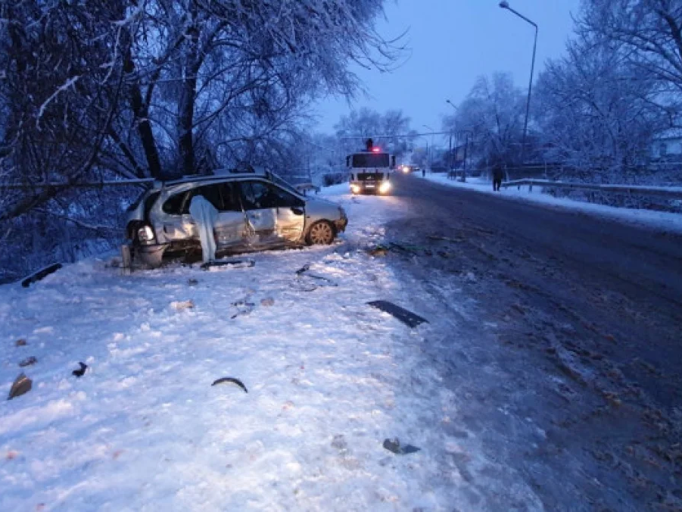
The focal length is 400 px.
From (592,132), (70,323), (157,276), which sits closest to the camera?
(70,323)

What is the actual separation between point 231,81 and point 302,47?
14.0 feet

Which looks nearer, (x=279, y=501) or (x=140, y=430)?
(x=279, y=501)

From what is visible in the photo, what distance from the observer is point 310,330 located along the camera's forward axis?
414cm

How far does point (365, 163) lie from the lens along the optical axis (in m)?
22.2

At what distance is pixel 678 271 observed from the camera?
6.46 meters

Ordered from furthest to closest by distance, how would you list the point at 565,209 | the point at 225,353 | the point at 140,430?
the point at 565,209
the point at 225,353
the point at 140,430

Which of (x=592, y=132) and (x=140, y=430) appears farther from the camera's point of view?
(x=592, y=132)

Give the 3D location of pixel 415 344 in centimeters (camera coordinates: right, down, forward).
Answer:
(70, 86, 392)

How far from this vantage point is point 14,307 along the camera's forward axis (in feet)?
15.6

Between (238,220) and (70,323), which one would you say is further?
(238,220)

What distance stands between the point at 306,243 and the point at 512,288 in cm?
395

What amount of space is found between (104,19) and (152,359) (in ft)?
16.9

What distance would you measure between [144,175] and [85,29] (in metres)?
5.14

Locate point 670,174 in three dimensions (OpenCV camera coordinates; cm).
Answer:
(1184, -296, 1585)

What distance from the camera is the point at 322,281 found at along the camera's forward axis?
19.2 ft

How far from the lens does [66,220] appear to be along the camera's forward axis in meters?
8.92

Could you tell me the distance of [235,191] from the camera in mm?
7006

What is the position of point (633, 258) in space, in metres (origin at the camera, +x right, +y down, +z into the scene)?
(4.82, 0.04, 7.20)

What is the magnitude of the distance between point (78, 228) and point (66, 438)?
8805 millimetres

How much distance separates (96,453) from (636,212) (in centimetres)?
1460

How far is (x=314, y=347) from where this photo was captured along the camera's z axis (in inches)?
148

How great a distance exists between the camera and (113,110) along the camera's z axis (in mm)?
6219
